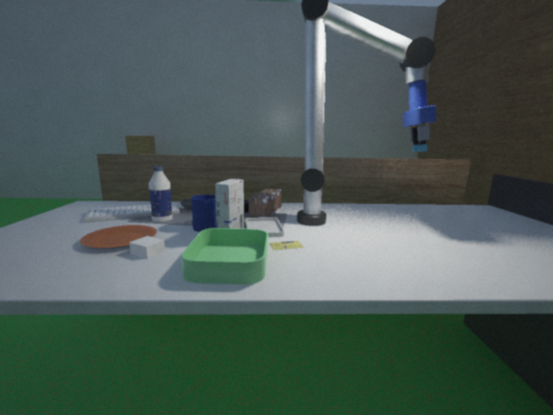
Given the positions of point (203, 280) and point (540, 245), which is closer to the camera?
point (203, 280)

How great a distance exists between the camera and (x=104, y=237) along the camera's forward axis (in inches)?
31.74

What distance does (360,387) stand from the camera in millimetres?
1078

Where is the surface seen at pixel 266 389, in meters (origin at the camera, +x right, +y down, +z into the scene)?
(-0.037, 0.674, 1.064)

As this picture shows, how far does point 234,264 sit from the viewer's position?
56.4 centimetres

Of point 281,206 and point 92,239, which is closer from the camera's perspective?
point 92,239

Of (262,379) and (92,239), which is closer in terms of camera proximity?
(92,239)

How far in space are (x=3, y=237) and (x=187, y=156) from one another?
2.503ft

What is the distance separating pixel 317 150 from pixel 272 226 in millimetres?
285

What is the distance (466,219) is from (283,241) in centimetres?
73.9

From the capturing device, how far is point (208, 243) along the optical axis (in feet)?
2.495

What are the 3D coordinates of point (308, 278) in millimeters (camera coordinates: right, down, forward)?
(68, 150, 602)

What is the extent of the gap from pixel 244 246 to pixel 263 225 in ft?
0.638

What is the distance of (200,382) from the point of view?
3.568 ft

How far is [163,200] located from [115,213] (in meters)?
0.193

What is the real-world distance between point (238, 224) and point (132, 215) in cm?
42.4

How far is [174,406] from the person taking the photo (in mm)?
989

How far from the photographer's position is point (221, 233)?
30.05 inches

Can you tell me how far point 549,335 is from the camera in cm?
102.0

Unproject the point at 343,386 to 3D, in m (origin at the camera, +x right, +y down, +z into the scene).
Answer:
(0.252, 0.675, 1.081)

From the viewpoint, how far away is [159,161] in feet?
4.616

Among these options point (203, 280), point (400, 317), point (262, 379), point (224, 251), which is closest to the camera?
point (203, 280)

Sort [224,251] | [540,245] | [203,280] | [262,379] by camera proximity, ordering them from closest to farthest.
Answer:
[203,280] → [224,251] → [540,245] → [262,379]
